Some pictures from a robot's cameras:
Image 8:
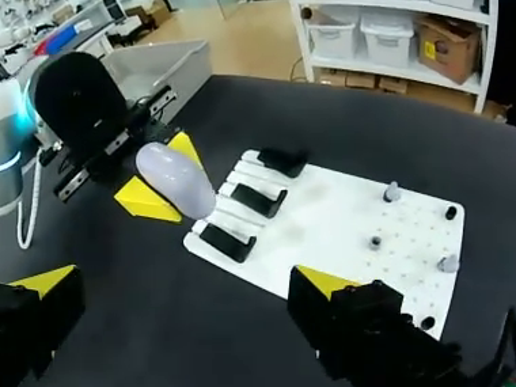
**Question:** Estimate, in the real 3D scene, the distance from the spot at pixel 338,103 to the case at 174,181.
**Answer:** Roughly 347mm in a straight line.

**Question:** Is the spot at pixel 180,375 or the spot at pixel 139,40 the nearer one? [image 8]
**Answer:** The closer one is the spot at pixel 180,375.

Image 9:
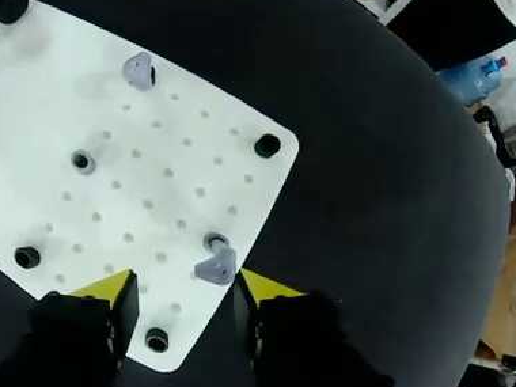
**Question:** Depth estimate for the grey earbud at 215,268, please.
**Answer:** That's 114mm.

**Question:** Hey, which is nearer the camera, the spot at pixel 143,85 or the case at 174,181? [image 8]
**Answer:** Closer: the case at 174,181

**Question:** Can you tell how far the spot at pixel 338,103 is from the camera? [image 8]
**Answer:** That's 422mm.

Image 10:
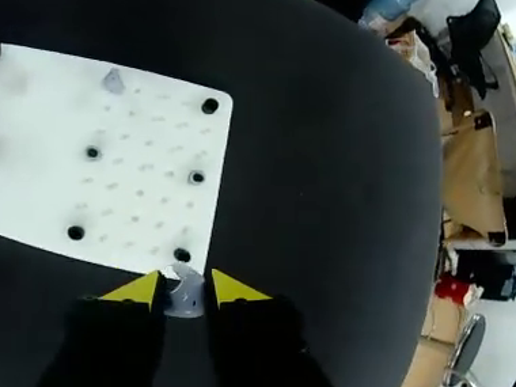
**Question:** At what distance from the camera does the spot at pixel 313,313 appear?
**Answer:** Around 266mm.

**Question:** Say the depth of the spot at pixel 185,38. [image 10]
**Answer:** About 227mm from the camera.

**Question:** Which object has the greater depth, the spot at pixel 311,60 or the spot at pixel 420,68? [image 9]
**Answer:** It's the spot at pixel 420,68.

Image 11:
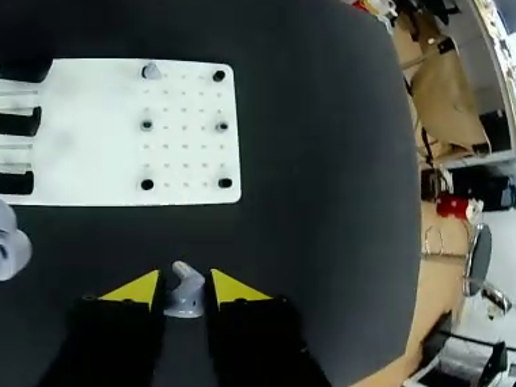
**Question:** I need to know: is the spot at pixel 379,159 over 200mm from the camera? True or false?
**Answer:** True

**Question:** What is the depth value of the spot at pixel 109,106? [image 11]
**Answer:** Around 250mm.

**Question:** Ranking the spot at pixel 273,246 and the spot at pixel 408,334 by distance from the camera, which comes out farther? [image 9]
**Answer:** It's the spot at pixel 408,334.

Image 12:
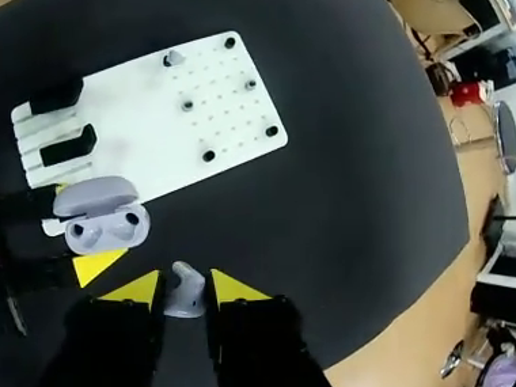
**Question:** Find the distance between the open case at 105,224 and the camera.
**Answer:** About 139mm from the camera.

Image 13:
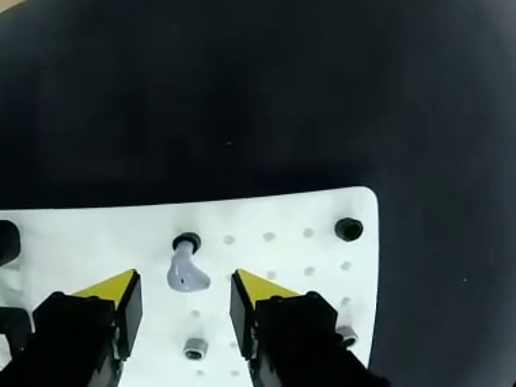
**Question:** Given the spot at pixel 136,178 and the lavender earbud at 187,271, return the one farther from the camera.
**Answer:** The spot at pixel 136,178, I'd say.

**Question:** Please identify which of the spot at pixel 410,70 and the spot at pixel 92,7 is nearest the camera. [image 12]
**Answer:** The spot at pixel 92,7, by the look of it.

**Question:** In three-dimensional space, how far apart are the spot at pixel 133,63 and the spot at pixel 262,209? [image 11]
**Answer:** Looks like 216mm.

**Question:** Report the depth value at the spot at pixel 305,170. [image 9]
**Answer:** It's 179mm away.

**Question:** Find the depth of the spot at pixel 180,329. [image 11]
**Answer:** Maybe 280mm.

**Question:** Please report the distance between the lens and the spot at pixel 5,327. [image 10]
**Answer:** The depth is 146mm.

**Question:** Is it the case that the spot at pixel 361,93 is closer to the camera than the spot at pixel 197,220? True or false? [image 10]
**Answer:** False

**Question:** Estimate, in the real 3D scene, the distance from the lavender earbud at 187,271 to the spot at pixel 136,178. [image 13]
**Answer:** About 66mm apart.

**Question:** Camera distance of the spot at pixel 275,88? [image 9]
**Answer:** The spot at pixel 275,88 sits about 180mm away.

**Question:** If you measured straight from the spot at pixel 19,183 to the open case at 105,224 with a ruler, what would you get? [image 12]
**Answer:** That's roughly 205mm.

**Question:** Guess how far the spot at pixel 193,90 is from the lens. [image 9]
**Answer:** That's 155mm.

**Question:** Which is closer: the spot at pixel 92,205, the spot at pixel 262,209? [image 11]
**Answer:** The spot at pixel 92,205 is closer to the camera.

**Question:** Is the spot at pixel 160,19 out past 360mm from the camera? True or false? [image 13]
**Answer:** False

